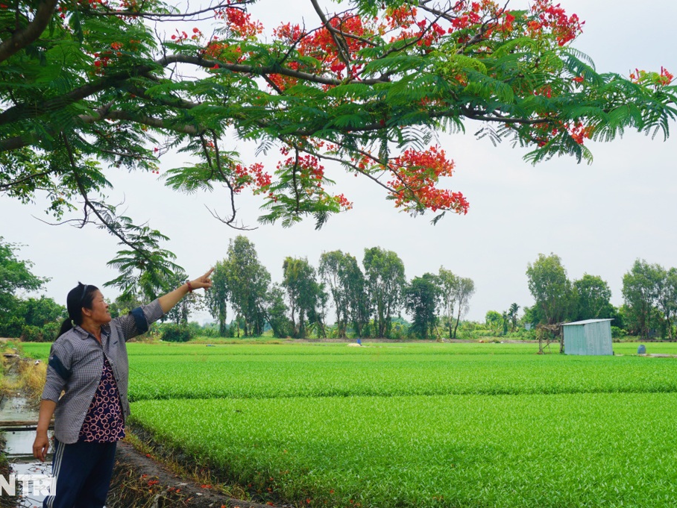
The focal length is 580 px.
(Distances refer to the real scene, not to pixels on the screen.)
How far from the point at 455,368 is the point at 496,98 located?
63.7 ft

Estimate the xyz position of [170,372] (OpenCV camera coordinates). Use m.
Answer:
(-5.85, 4.12, 20.04)

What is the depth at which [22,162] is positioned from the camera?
11.5 meters

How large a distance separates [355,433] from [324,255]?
6334 centimetres

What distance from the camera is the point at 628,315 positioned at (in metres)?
79.0

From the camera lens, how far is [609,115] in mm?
3555

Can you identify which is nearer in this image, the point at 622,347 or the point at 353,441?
the point at 353,441

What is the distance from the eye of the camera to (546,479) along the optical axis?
6.12m

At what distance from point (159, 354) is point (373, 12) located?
29.4m

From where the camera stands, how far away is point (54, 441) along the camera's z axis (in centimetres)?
355

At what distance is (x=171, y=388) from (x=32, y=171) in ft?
21.3

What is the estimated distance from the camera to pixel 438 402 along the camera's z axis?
12736mm

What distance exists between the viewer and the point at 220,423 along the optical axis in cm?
944

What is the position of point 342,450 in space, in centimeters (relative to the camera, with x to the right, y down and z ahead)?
(5, 248, 729)

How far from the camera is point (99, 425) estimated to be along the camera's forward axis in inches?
140

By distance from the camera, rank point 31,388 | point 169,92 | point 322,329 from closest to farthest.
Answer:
point 169,92, point 31,388, point 322,329

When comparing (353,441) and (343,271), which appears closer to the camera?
(353,441)

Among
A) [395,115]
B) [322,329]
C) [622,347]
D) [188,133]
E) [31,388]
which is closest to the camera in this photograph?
[395,115]

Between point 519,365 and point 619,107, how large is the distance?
70.4 feet

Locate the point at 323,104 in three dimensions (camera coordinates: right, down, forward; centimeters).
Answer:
(-13, -129, 502)

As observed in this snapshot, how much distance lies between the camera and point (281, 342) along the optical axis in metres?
57.0

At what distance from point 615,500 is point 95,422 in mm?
4739

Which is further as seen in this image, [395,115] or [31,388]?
[31,388]
